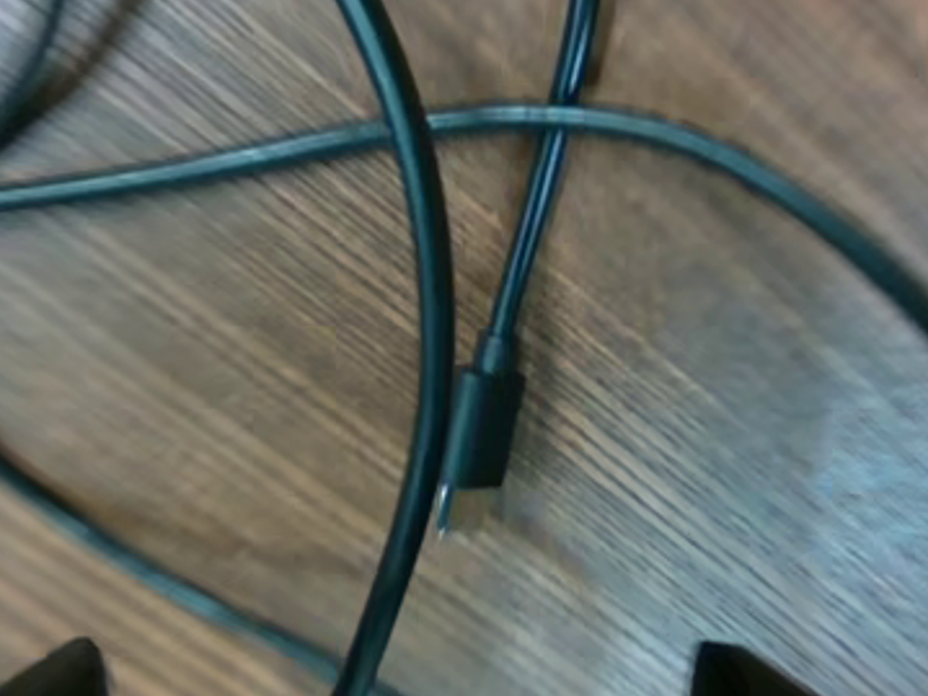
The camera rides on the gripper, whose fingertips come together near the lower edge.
Q1. I need the offset from my fingertips to the small plug at (489, 381) along my own left/right, up/down and forward/back axes.
a) right: 1.0 cm, down: 2.4 cm, forward: 2.9 cm
b) right: 1.0 cm, up: 2.4 cm, forward: 2.9 cm
A1. b) right: 1.0 cm, up: 2.4 cm, forward: 2.9 cm

